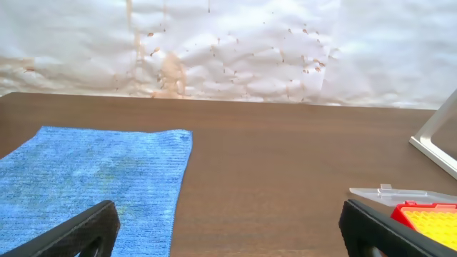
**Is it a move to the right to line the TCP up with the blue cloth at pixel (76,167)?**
No

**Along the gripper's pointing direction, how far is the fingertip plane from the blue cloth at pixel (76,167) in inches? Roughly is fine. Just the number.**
8

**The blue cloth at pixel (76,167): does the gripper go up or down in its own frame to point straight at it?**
down

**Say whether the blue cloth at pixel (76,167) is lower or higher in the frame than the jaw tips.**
Higher

